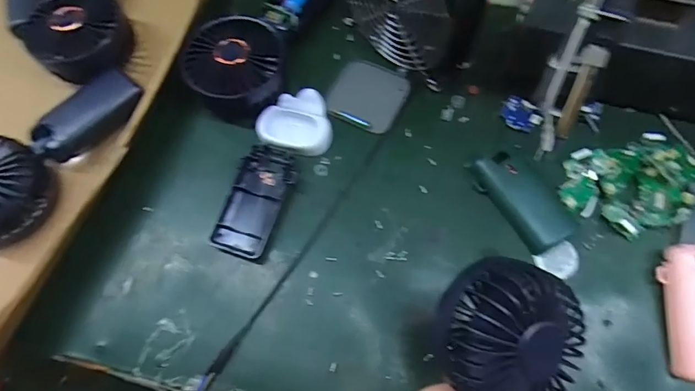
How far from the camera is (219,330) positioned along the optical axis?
0.323m

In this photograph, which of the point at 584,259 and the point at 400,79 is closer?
the point at 584,259

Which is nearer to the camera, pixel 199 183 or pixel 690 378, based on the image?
pixel 690 378

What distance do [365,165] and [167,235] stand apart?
175 millimetres

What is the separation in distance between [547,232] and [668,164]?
4.57 inches

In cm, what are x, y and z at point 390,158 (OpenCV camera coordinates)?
(3.7, -3.2, 37.2)

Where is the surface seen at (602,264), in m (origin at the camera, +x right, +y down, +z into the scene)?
(0.198, 0.053, 0.332)

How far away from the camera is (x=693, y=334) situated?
300 mm

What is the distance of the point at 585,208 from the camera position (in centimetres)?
34.7

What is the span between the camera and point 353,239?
0.347 meters

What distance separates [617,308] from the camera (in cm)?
32.1

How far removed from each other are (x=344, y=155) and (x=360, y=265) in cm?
9.8

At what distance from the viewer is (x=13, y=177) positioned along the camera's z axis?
1.084 ft

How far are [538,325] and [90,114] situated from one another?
1.206ft

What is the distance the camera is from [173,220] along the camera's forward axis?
1.191ft

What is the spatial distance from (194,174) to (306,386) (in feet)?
0.672

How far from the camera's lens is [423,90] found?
0.393 metres

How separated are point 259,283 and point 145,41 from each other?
0.271m

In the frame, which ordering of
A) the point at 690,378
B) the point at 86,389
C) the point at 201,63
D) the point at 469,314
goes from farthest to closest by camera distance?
the point at 86,389 → the point at 201,63 → the point at 690,378 → the point at 469,314

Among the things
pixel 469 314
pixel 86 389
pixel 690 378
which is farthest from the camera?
pixel 86 389

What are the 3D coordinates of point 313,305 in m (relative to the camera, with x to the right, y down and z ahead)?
(-0.026, 0.085, 0.331)

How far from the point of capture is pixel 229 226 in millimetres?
343

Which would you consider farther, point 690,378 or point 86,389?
point 86,389
